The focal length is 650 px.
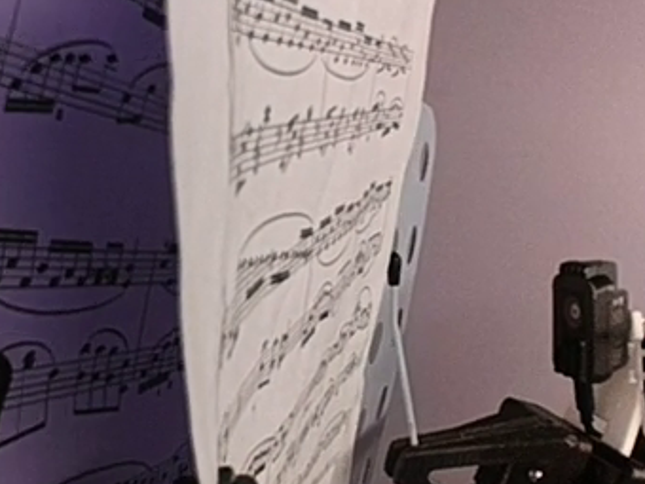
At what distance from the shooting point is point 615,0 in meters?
0.69

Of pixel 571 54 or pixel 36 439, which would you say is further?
pixel 571 54

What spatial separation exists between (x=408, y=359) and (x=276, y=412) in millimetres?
737

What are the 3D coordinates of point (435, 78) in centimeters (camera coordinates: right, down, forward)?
(15.1, -20.9, 82.0)

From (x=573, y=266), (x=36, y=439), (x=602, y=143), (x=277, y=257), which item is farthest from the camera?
(x=602, y=143)

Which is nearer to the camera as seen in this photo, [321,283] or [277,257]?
[277,257]

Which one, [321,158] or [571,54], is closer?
[321,158]

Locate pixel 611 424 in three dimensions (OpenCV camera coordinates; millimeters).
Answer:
(136, 86, 277)

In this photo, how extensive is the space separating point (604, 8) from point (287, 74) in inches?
27.76

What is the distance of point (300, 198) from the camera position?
151mm

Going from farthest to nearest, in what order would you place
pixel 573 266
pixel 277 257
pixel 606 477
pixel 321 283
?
pixel 573 266 → pixel 606 477 → pixel 321 283 → pixel 277 257

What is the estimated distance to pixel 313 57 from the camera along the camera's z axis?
14.4 cm

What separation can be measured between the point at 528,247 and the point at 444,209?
4.77 inches

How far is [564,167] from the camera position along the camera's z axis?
0.74 m

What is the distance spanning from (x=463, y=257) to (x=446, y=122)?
0.567 ft

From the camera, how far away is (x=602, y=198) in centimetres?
72.3

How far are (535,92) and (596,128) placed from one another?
8.8cm

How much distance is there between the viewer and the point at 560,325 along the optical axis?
29.0cm

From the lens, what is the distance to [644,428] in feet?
0.95

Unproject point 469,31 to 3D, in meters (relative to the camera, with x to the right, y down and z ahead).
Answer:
(0.195, -0.264, 0.789)

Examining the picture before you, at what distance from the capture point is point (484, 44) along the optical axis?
78.2 centimetres

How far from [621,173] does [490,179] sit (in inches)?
6.55

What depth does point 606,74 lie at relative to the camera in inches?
27.74
